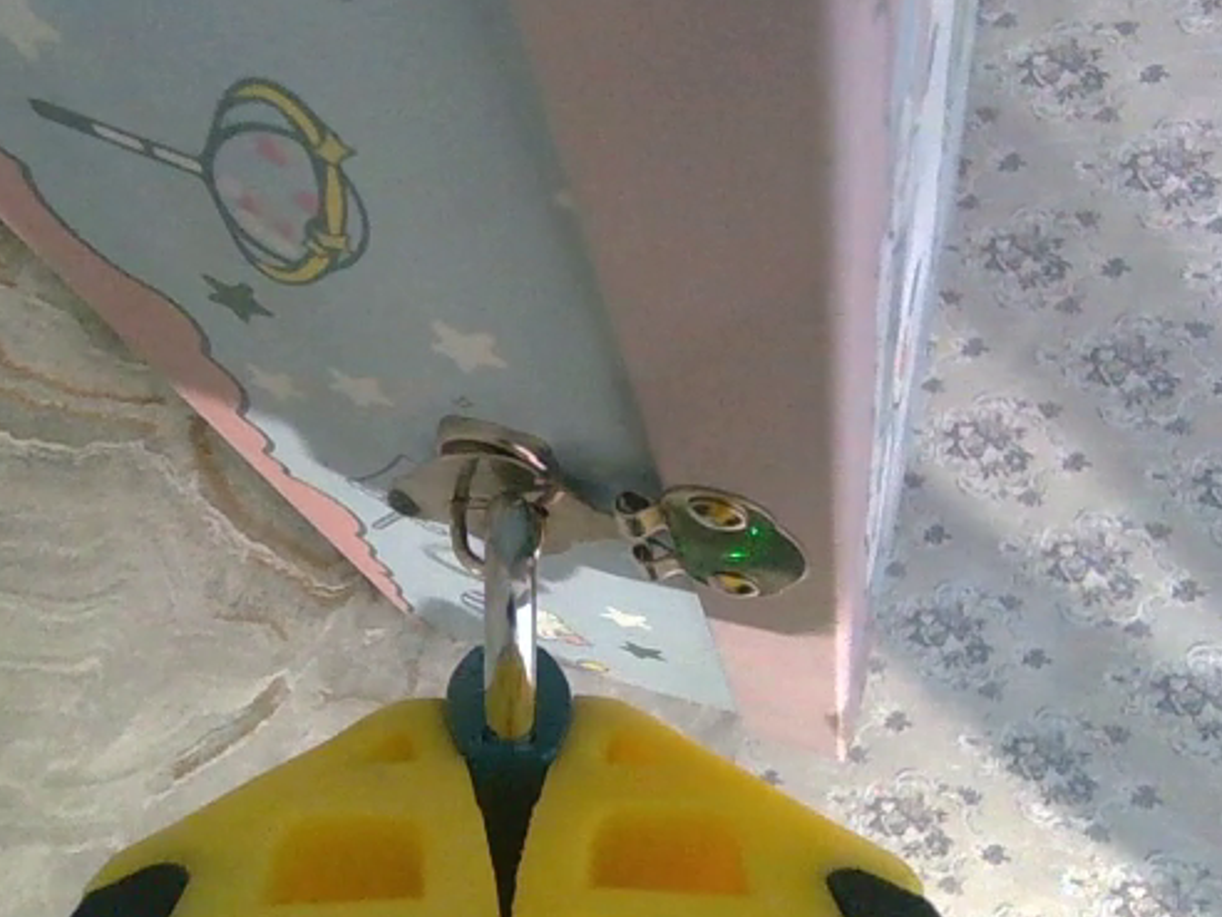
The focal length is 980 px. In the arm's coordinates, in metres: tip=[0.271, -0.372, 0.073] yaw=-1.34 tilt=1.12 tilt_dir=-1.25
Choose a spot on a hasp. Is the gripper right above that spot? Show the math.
Hasp: pixel (502, 480)
Spot straight below the gripper: (85, 620)
Offset right in the image ≈ 0.005 m
Offset up in the image ≈ 0.027 m
Image right, in the arm's axes = (cos(yaw), sin(yaw)) = (cos(-1.34), sin(-1.34)) = (0.229, -0.973)
Image up, in the arm's axes = (-sin(yaw), cos(yaw)) = (0.973, 0.229)
Move = offset right × image right + offset up × image up = 0.005 × (0.229, -0.973) + 0.027 × (0.973, 0.229) = (0.027, 0.001) m
Goal = tip + move = (0.271, -0.372) + (0.027, 0.001) = (0.298, -0.371) m
Length of the move = √(0.027² + 0.001²) = 0.027 m
Lined up (within 0.02 m)? 0.027 ≥ 0.02, so no
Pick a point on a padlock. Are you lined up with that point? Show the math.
Padlock: pixel (502, 704)
Spot straight below the gripper: (85, 620)
Offset right in the image ≈ -0.007 m, after correcting for the viewing angle (in raw pixels, the point is right of the landing spot)
Offset up in the image ≈ 0.014 m, after correcting for the viewing angle (in raw pixels, the point is below the landing spot)
Image right, in the arm's axes = (cos(yaw), sin(yaw)) = (cos(-1.34), sin(-1.34)) = (0.229, -0.973)
Image up, in the arm's axes = (-sin(yaw), cos(yaw)) = (0.973, 0.229)
Move = offset right × image right + offset up × image up = -0.007 × (0.229, -0.973) + 0.014 × (0.973, 0.229) = (0.012, 0.010) m
Goal = tip + move = (0.271, -0.372) + (0.012, 0.010) = (0.283, -0.362) m
Length of the move = √(0.012² + 0.010²) = 0.016 m
Lined up (within 0.02 m)? 0.016 < 0.02, so yes
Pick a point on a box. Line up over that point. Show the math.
Box: pixel (306, 50)
Spot straight below the gripper: (85, 620)
Offset right in the image ≈ -0.022 m, after correcting for the viewing angle (in raw pixels, the point is right of the landing spot)
Offset up in the image ≈ 0.066 m
Image right, in the arm's axes = (cos(yaw), sin(yaw)) = (cos(-1.34), sin(-1.34)) = (0.229, -0.973)
Image up, in the arm's axes = (-sin(yaw), cos(yaw)) = (0.973, 0.229)
Move = offset right × image right + offset up × image up = -0.022 × (0.229, -0.973) + 0.066 × (0.973, 0.229) = (0.059, 0.037) m
Goal = tip + move = (0.271, -0.372) + (0.059, 0.037) = (0.330, -0.335) m
Length of the move = √(0.059² + 0.037²) = 0.070 m
Lined up to begin with (within 0.02 m)? 0.070 ≥ 0.02, so no
